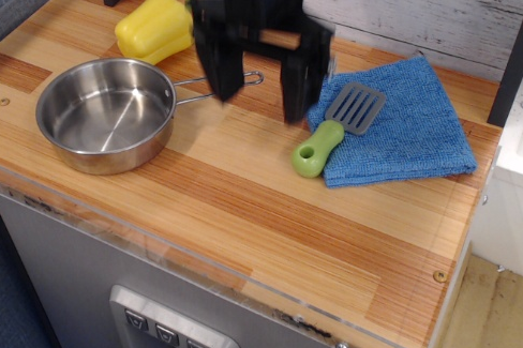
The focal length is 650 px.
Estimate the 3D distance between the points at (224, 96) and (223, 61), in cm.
2.5
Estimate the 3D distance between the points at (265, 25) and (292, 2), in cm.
2.8
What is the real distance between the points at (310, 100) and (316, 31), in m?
0.06
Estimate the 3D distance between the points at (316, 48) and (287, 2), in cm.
3.3
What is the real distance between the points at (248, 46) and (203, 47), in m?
0.03
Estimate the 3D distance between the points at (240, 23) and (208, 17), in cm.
3.7
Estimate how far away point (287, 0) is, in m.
0.38
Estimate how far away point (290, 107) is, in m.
0.39
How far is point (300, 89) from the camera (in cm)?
37.2
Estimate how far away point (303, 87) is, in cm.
37.0
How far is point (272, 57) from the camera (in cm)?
38.4
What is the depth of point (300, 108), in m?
0.38
